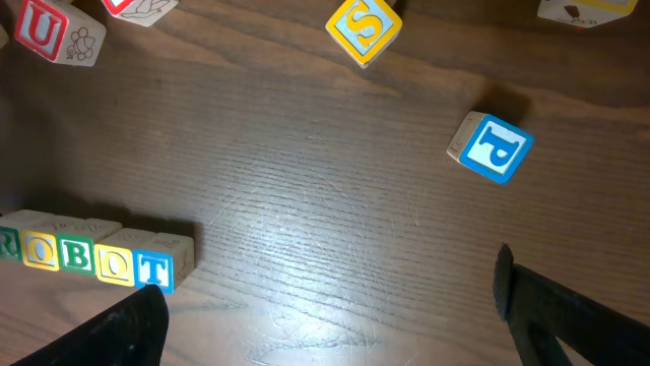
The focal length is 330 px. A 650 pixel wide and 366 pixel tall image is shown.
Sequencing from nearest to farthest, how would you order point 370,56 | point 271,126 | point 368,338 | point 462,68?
1. point 370,56
2. point 462,68
3. point 271,126
4. point 368,338

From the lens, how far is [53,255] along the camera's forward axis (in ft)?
0.779

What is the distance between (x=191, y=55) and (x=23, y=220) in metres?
0.183

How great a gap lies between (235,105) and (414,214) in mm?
141

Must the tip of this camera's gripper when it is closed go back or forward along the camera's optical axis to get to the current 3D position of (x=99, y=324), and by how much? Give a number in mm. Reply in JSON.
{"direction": "back", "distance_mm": 24}

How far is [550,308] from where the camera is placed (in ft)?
0.238

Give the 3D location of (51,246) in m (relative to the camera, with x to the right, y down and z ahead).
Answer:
(-0.195, 0.047, 0.235)

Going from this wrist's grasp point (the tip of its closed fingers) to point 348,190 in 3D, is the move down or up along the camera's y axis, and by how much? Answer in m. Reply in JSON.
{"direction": "up", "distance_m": 0.029}

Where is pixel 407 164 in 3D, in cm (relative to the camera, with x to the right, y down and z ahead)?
(5.6, -1.1, 21.4)

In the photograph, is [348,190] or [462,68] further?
[348,190]

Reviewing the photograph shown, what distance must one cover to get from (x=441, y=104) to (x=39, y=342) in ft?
1.325

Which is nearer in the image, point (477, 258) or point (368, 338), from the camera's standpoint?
point (477, 258)

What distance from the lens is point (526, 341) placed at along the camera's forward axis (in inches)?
3.26

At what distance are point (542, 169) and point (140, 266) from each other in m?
0.273

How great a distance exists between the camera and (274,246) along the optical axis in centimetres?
24.3

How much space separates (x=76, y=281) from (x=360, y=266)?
0.242 m

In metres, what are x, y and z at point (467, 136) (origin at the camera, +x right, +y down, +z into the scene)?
(0.080, -0.025, 0.181)

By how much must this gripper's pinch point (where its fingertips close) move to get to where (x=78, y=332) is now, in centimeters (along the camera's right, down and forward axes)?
(-5.1, -0.3, -2.7)

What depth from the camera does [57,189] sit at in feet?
0.845

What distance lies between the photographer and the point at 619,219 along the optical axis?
0.671 ft

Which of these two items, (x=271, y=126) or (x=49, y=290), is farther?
(x=49, y=290)

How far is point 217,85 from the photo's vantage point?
218mm

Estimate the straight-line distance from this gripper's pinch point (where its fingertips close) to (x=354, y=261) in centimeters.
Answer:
14.6

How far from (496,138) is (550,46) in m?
0.067

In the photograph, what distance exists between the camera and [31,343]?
0.307 m

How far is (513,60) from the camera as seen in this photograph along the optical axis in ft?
0.624

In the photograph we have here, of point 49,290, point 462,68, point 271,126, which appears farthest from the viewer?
point 49,290
